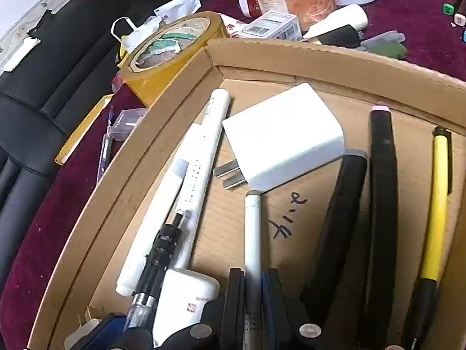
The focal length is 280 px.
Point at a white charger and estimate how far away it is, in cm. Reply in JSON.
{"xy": [289, 134], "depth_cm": 13.8}
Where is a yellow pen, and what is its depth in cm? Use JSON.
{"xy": [423, 299], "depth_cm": 10.2}
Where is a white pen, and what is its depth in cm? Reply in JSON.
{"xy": [253, 230], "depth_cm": 13.6}
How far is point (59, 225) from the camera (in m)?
0.228
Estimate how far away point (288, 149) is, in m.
0.136
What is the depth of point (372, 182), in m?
0.128
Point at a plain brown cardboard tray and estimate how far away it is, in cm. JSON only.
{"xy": [423, 100], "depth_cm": 12.9}
